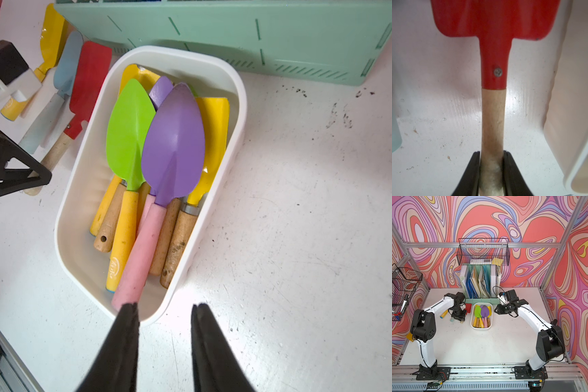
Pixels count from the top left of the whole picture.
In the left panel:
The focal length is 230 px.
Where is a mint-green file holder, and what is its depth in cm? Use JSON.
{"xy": [242, 28], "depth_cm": 19.1}
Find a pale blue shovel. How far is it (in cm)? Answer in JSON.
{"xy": [65, 74], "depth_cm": 38.1}
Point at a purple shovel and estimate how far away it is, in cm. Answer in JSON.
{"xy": [173, 142], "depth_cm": 22.9}
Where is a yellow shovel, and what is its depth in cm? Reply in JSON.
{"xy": [53, 35], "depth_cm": 38.7}
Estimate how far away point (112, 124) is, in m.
0.263
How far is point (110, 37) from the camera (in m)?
0.296
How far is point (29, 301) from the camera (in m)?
0.384
